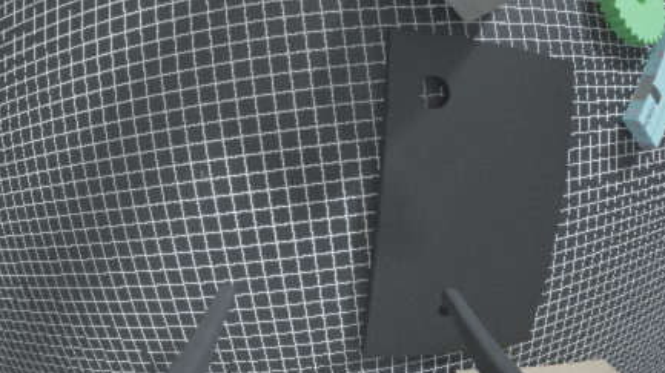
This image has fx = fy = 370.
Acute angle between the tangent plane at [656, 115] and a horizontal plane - 0 degrees
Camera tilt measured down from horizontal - 78 degrees
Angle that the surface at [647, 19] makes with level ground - 0 degrees
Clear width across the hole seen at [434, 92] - 0.014 meters
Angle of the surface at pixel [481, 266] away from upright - 90 degrees
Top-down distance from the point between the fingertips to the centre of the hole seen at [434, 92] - 0.086 meters
